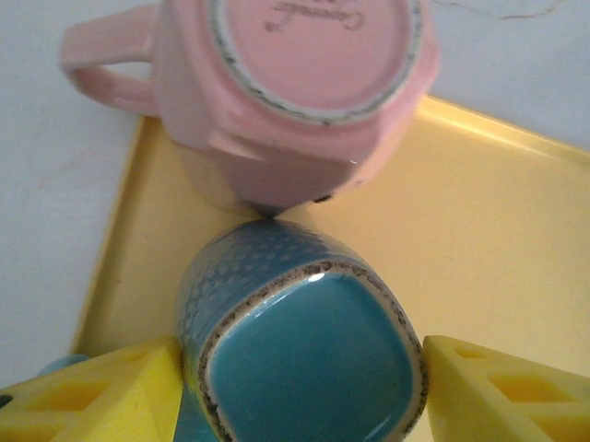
(1) Given that the yellow tray at (x=498, y=230) won't move, must the inverted pink mug at (x=295, y=83) go left or right to reach it?
A) right
B) left
Solution: A)
(2) What's the vertical direction in the image for the gripper to retreat from the teal mug at (x=277, y=276)?
A) up
B) down
Solution: B)
(3) Which way does the teal mug at (x=277, y=276) have to go in the picture to reach the inverted pink mug at (x=295, y=83)? Up or down?
A) down
B) up
Solution: B)
